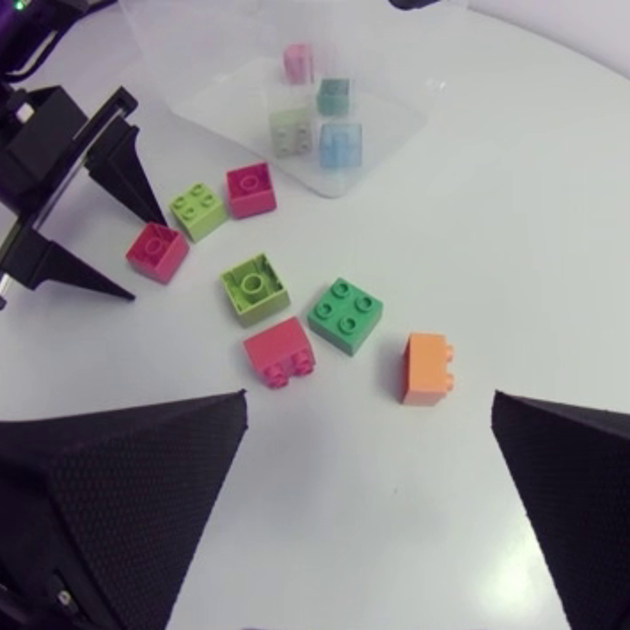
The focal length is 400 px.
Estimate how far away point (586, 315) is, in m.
0.25
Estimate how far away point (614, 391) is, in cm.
22.8
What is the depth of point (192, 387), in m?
0.22
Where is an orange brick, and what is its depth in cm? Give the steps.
Position in the image: (426, 370)
Edges: (401, 368), (449, 370)
Span in the image = sqrt((449 - 401)^2 + (370 - 368)^2) = 48 px
Actual span: about 2.4 cm
Depth = focal length * actual span / span in the image = 400 * 2.4 / 48 = 20.0 cm
